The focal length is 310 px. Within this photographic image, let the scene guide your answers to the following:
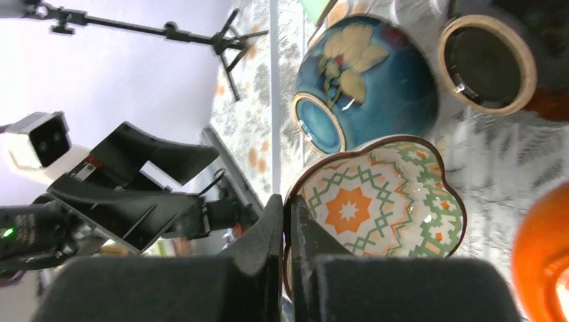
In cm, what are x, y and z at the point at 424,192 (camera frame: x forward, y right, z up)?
(17.1, 7.8, -1.8)

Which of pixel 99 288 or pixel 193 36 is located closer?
pixel 99 288

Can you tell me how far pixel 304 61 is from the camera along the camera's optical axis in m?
0.238

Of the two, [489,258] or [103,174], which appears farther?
[103,174]

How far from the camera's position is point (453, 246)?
169mm

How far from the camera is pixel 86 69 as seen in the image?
0.656m

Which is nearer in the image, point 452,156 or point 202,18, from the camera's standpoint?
point 452,156

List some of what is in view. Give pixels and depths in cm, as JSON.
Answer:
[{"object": "small patterned bowl", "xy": [377, 201], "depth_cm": 16.8}]

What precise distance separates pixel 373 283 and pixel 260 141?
0.549 meters

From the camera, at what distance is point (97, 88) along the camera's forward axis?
68.4 cm

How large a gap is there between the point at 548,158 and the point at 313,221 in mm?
205

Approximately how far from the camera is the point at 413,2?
295 mm

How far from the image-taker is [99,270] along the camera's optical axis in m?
0.033

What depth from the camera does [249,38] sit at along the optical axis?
0.601 metres

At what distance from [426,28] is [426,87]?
11.1 cm

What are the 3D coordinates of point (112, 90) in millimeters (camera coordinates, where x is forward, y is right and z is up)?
(702, -388, 160)

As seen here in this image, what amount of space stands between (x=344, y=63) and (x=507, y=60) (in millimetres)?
97

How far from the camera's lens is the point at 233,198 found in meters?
0.656
